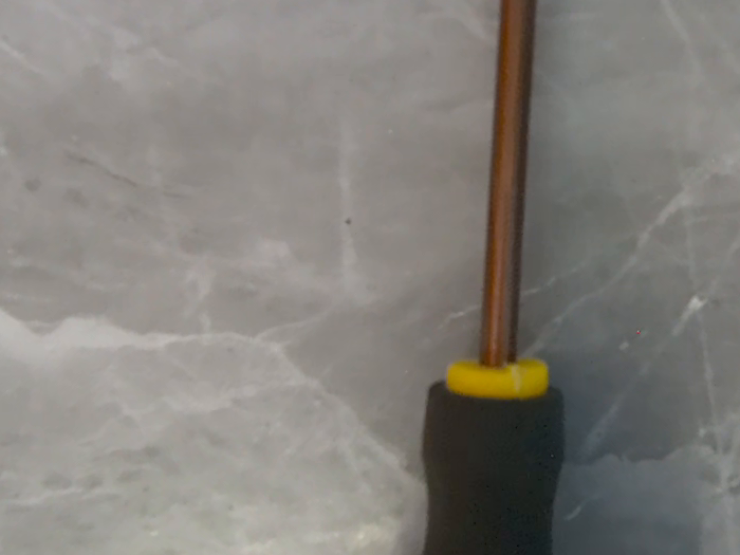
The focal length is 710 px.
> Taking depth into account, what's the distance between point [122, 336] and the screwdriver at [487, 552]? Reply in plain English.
~63 millimeters
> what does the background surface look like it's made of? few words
marble or marble-look stone
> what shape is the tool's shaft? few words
long, thin, straight rod
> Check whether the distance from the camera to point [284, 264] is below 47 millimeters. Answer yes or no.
No
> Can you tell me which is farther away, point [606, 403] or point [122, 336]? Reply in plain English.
It's point [122, 336].
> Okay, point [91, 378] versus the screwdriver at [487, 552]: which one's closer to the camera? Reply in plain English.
That's the screwdriver at [487, 552].
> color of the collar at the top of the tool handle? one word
yellow
